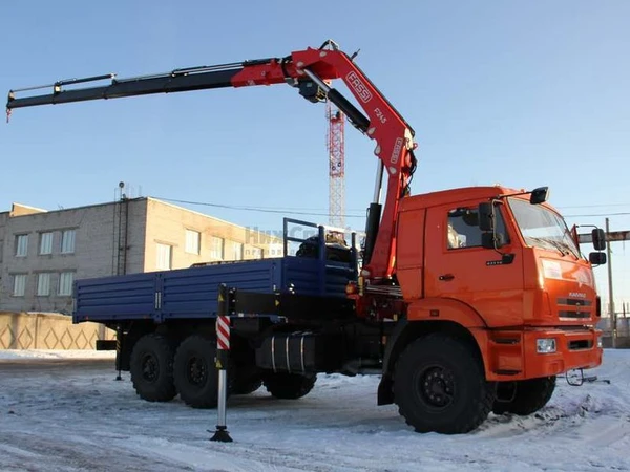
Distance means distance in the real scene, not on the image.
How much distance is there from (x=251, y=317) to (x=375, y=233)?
2443mm

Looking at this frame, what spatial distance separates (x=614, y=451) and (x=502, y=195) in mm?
3210

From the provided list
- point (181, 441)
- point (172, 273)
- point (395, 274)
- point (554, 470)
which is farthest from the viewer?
point (172, 273)

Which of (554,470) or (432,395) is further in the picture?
(432,395)

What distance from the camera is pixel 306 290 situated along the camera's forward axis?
1052 cm

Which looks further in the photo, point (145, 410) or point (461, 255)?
point (145, 410)

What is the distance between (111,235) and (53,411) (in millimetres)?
35661

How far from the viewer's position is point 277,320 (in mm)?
10172

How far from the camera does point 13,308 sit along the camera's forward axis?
162 feet

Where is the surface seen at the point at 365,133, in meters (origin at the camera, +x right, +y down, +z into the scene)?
(0.86, -1.73, 10.83)

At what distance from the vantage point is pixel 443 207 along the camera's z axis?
8.62 metres

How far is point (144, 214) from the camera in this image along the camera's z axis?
43.3m

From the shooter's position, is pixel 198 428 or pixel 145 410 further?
pixel 145 410

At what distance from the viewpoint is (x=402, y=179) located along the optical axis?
9.94 m

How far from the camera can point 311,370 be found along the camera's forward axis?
9734 mm

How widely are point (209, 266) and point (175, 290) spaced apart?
106cm

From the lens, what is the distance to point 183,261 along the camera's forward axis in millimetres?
46125

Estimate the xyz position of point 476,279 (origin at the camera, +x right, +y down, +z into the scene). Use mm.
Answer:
(2024, 547, 8055)

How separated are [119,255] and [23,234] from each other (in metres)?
11.0

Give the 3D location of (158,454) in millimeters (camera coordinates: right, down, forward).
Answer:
(-1684, 2348, 6879)

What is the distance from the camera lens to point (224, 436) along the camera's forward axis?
7793 millimetres

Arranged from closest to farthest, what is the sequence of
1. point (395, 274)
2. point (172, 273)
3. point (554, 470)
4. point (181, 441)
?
point (554, 470)
point (181, 441)
point (395, 274)
point (172, 273)

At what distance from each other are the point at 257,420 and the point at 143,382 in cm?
371
